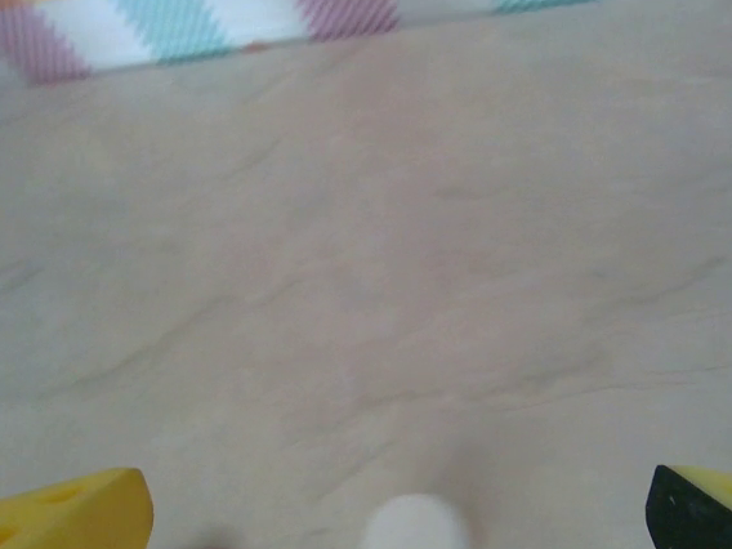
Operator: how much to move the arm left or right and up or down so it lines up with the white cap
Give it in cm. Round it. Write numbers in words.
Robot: One centimetre right and eleven centimetres down.
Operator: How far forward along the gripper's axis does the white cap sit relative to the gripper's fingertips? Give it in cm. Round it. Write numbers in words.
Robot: Eight centimetres.
